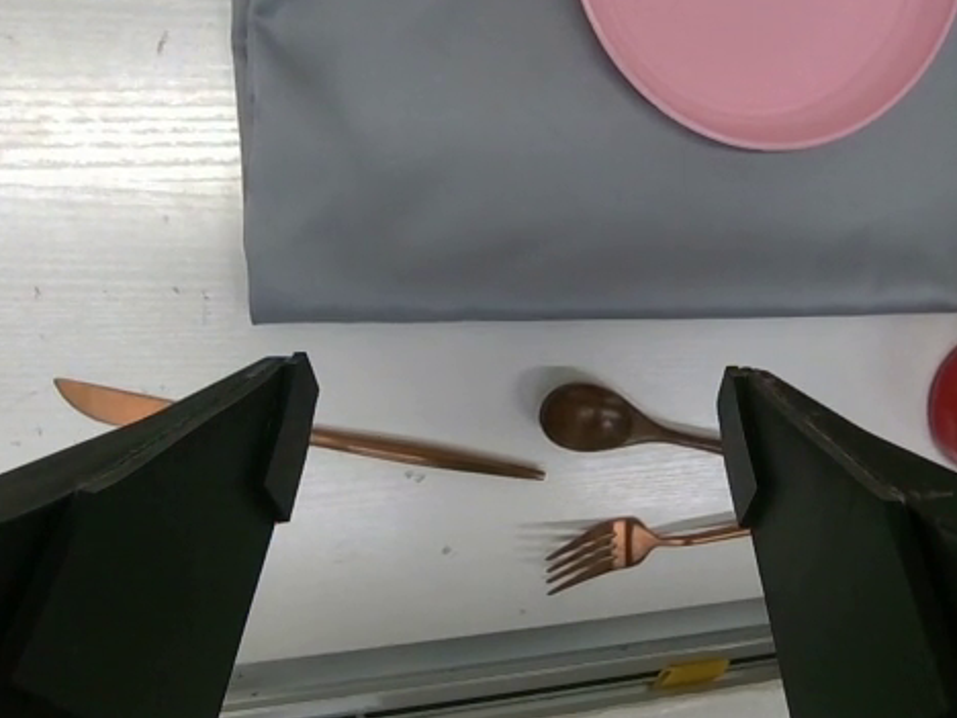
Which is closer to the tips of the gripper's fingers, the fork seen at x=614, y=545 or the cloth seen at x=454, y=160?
The cloth.
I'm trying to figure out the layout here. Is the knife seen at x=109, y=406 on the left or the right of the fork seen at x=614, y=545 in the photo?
Left.
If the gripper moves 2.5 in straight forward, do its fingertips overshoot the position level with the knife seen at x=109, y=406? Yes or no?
No.
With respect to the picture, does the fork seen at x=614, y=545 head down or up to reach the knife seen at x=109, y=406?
Up.
